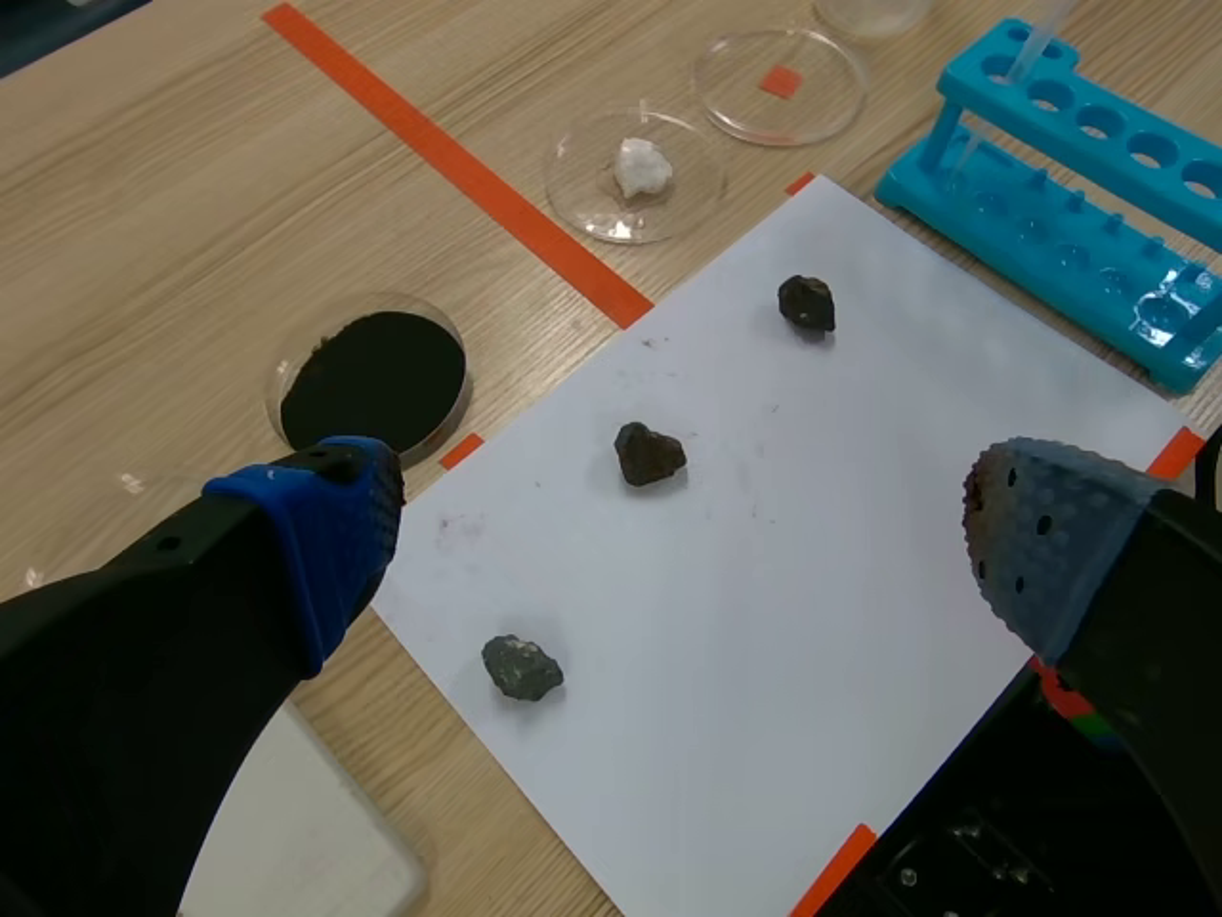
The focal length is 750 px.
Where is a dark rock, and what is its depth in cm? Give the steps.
Pixel: (520, 667)
Opposite edges: (492, 640), (545, 693)
Size in the image = √((545 − 492)² + (693 − 640)²) = 75 px
Real size ≈ 2.6 cm
Distance from the camera = focal length × real size / size in the image = 750 × 2.6 / 75 = 26.0 cm
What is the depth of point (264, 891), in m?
0.238
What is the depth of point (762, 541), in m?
0.297
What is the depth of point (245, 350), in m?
0.346
